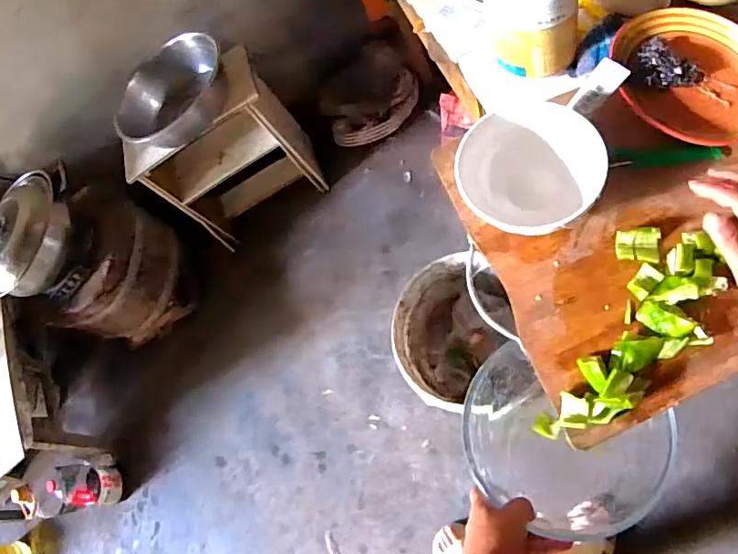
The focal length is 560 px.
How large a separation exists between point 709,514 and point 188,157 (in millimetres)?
1597

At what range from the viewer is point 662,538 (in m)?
1.114

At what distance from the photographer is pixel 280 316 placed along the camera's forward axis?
1590mm

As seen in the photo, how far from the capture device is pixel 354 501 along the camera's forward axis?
4.540 feet

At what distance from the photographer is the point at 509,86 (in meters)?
0.615

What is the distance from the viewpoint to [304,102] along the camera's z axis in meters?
1.618

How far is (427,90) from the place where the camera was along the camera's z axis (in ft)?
5.295

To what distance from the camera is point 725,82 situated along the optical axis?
1.722 feet

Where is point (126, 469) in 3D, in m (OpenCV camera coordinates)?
(-0.820, 0.572, 1.635)

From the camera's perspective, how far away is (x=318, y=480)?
141.7cm

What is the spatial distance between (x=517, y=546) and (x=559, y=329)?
0.209 m

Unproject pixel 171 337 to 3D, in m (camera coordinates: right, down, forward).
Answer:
(-0.609, 0.161, 1.636)

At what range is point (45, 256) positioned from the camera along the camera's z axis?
1.195 m

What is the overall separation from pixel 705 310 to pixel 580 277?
13.1cm

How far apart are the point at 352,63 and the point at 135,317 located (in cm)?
91.9

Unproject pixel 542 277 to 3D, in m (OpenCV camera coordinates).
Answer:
(0.169, -0.002, 0.532)
